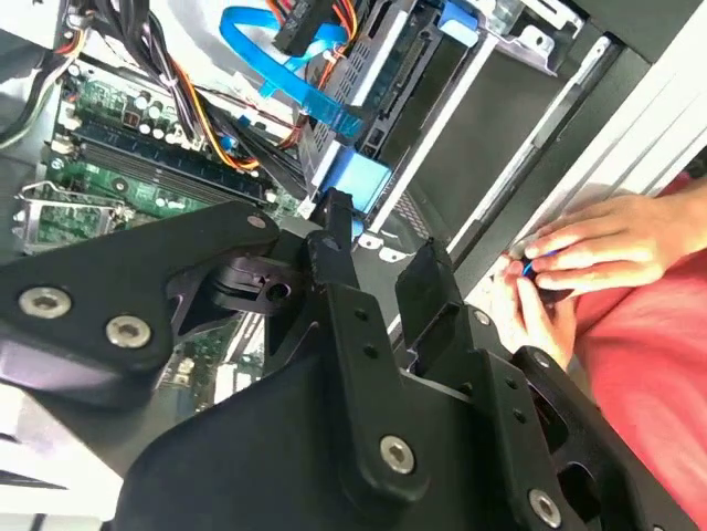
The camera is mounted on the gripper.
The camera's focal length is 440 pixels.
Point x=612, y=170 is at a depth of forty-four centimetres.
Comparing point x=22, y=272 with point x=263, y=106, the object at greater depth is point x=263, y=106.
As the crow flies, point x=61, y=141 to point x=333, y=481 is thirty-three centimetres.
